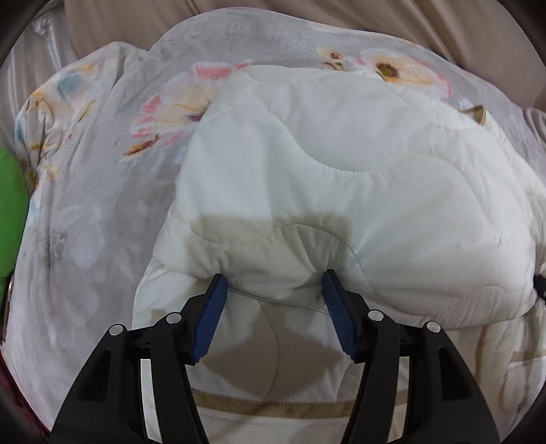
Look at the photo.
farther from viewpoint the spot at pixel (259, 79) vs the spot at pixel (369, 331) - the spot at pixel (259, 79)
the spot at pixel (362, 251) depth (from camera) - 10.4 cm
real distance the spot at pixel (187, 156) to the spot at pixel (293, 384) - 15.1 cm
